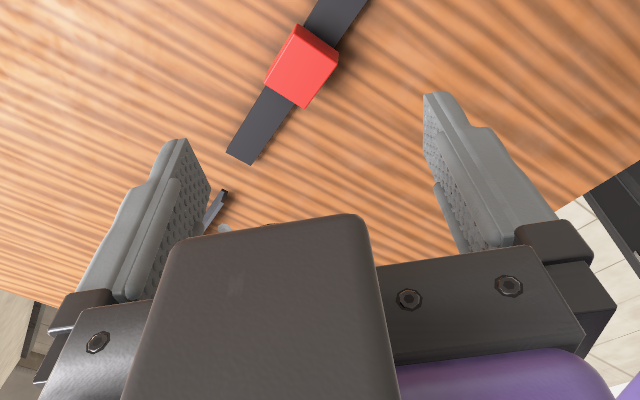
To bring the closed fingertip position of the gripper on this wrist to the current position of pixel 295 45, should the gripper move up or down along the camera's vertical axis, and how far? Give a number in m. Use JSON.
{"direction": "up", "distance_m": 0.119}

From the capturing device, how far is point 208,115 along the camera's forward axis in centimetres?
44.7

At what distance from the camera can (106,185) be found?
1.758 ft

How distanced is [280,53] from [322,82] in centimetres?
4.8

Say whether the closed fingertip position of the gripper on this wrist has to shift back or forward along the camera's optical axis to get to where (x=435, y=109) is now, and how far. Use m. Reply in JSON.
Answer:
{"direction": "back", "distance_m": 0.023}

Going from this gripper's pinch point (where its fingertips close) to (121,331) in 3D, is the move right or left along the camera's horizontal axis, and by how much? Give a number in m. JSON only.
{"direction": "left", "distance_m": 0.035}

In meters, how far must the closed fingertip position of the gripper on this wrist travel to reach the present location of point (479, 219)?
0.082

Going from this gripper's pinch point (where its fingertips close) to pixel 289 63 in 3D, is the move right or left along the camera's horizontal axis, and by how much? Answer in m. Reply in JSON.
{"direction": "left", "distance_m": 0.024}

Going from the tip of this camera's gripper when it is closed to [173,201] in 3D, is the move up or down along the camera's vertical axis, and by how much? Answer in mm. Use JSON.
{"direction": "down", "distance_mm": 24}

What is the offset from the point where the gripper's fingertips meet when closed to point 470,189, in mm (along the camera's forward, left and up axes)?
(-55, -46, -20)

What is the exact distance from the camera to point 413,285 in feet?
0.230

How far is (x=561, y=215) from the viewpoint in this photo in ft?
5.431

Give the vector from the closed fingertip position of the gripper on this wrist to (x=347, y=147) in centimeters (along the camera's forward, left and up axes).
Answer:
(30.9, -3.9, 4.2)

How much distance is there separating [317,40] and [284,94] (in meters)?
0.060

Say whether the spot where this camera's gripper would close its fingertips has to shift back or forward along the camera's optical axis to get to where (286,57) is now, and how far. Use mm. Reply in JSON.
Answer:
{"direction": "forward", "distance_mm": 194}

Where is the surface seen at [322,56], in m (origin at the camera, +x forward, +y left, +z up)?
(0.348, -0.002, 0.134)

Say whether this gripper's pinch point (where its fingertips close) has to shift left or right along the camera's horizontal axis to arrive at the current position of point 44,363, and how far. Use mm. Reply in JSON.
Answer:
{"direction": "left", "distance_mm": 57}

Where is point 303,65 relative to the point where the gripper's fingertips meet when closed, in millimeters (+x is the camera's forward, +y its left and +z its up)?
(198, 11, 105)

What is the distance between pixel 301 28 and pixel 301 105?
0.072m

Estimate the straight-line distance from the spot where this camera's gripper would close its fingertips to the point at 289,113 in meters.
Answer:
0.294
